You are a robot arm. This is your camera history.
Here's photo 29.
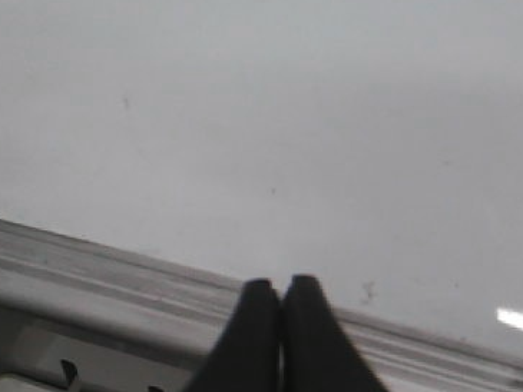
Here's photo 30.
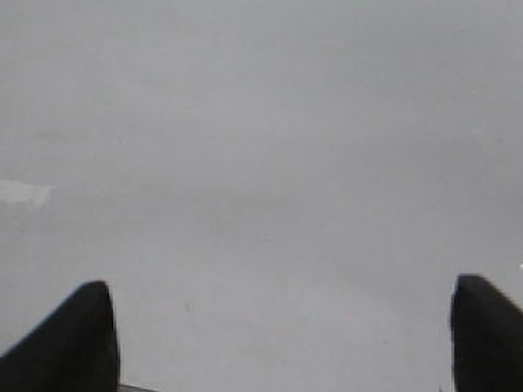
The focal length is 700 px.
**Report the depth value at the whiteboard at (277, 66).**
around 276 mm

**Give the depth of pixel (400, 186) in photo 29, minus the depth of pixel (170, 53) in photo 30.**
-125 mm

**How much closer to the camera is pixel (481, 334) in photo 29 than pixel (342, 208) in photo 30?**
118 mm

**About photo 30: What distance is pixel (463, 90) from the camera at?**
around 259 mm

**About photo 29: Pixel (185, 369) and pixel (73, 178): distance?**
around 57 mm

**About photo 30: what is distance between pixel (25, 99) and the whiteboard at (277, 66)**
around 113 mm

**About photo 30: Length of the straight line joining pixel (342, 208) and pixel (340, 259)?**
around 20 mm

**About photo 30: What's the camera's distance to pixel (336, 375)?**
around 277 mm

